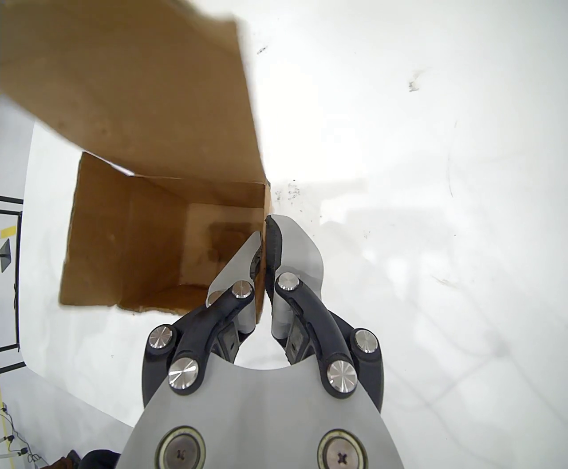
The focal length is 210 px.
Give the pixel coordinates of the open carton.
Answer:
[146, 221]

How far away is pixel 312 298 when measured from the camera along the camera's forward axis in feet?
0.244

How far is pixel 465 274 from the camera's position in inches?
5.82

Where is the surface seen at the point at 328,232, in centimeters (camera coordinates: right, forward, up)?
(4.4, 18.5, -0.3)

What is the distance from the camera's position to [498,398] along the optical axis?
0.133 metres

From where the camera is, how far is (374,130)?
177mm

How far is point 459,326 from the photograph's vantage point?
14.7cm

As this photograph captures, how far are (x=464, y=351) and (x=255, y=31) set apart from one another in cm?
35.9

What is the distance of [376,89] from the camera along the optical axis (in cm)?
17.8

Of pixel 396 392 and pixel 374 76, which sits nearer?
pixel 396 392

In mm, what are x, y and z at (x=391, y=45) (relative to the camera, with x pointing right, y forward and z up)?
(101, 175, 164)

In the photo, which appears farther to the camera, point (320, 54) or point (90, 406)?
point (90, 406)

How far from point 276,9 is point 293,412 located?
335mm

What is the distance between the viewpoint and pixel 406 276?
162mm

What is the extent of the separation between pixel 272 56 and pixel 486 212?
243 millimetres

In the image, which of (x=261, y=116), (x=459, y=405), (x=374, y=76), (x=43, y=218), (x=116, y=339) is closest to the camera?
(x=459, y=405)

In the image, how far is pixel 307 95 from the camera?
0.200 meters

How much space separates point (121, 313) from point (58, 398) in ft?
0.798
